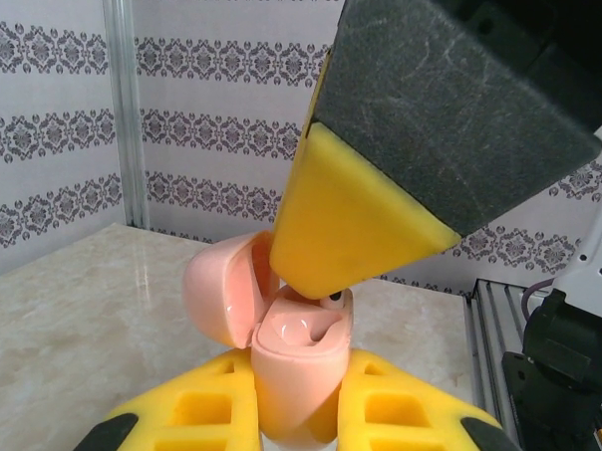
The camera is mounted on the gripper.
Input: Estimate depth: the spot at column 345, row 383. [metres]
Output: 0.075 metres.
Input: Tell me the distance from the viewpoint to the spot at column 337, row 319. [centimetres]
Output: 8.8 centimetres.
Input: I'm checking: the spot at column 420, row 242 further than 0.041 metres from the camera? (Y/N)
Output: Y.
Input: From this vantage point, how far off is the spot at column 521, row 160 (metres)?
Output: 0.065 metres.
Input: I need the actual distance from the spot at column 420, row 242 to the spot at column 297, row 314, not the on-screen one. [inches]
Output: 1.3 inches.
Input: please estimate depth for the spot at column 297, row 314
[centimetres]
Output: 8.9 centimetres.
